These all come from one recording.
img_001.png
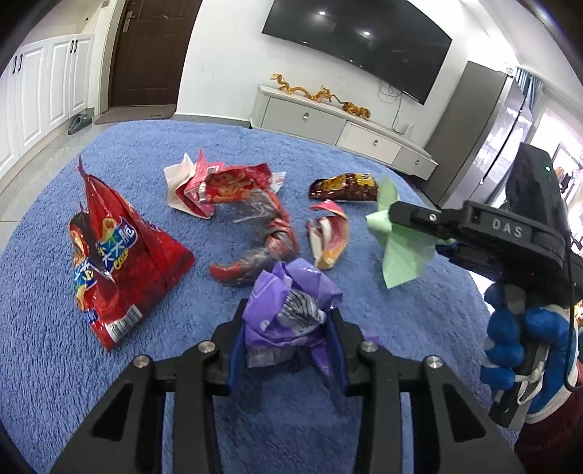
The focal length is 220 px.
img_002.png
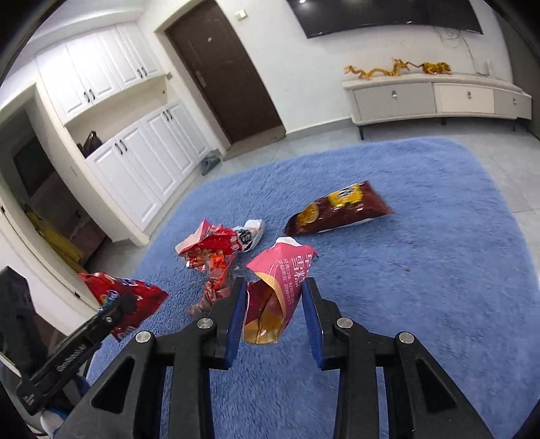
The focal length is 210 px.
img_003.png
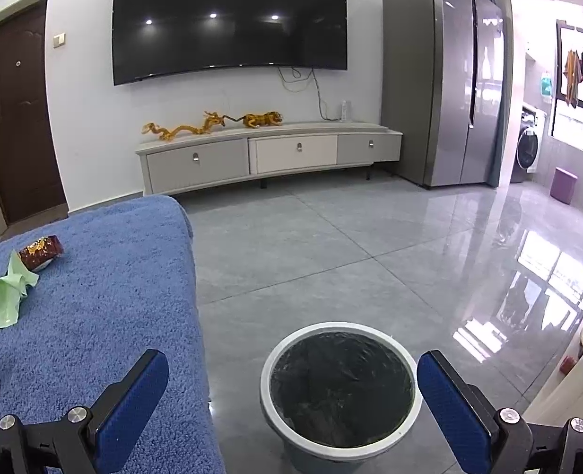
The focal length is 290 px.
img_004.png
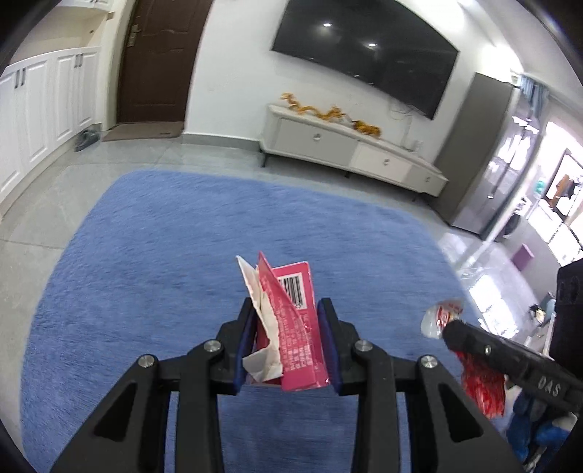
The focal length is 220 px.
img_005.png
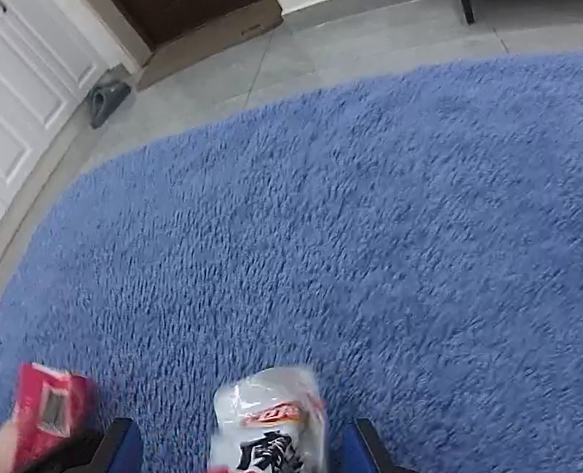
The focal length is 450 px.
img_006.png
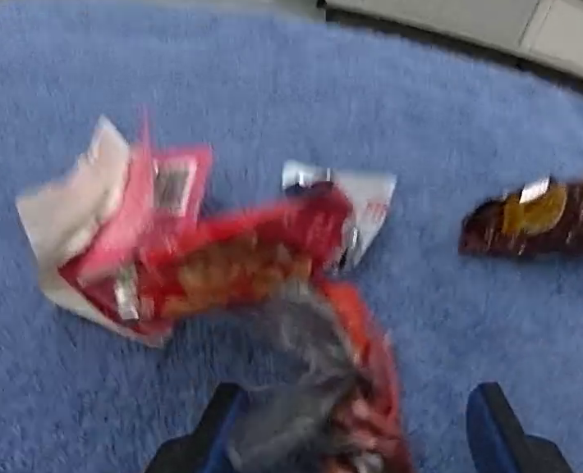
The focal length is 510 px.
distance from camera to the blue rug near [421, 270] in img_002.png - 13.8 centimetres
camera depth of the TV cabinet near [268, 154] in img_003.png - 172.1 centimetres
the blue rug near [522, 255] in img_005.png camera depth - 13.5 centimetres
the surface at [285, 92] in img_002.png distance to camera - 143.6 centimetres
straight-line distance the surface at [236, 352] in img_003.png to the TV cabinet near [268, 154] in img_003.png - 126.9 centimetres
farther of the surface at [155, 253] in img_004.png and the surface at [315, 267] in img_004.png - the surface at [315, 267] in img_004.png
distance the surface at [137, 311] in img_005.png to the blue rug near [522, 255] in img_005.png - 16.4 centimetres
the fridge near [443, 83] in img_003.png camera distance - 157.8 centimetres
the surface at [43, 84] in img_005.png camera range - 185.6 centimetres
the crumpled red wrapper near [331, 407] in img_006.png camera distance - 10.5 centimetres
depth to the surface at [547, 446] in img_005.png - 9.6 centimetres
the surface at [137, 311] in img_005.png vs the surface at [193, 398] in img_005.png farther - the surface at [137, 311] in img_005.png
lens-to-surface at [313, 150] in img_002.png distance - 145.8 centimetres
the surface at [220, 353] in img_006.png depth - 14.2 centimetres
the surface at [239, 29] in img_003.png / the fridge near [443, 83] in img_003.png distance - 135.6 centimetres
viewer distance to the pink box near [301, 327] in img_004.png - 9.3 centimetres
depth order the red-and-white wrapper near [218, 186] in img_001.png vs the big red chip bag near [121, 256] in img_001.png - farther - the red-and-white wrapper
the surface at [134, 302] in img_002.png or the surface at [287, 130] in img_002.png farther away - the surface at [287, 130] in img_002.png
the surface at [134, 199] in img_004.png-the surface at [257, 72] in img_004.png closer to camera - the surface at [134, 199] in img_004.png
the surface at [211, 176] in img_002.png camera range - 203.9 centimetres
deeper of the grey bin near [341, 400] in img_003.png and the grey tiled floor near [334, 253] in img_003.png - the grey tiled floor
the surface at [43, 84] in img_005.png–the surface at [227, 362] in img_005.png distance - 220.3 centimetres
